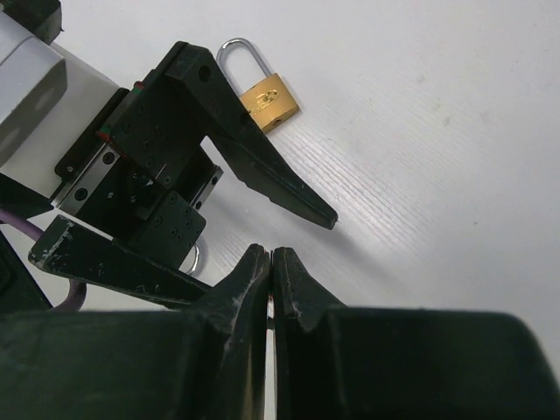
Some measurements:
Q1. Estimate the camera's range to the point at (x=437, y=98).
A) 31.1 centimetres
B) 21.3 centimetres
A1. A

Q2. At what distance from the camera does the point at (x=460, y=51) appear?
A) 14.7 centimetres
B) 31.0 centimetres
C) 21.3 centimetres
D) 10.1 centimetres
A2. B

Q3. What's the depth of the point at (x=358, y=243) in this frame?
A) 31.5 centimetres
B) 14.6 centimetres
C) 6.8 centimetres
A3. A

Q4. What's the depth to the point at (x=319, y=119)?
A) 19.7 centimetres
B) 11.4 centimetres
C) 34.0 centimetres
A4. C

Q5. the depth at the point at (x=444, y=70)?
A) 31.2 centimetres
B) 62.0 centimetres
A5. A

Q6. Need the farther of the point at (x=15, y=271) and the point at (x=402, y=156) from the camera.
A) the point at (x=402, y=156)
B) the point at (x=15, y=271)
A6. B

